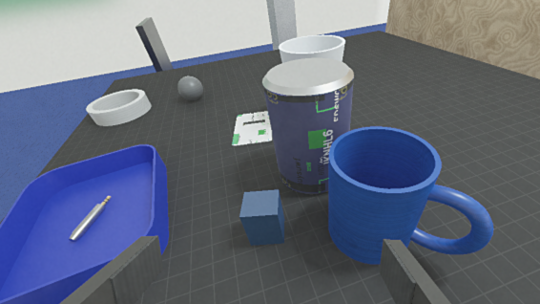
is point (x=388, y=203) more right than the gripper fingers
yes
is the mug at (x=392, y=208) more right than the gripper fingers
yes
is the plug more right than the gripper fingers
no
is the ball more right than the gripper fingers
no
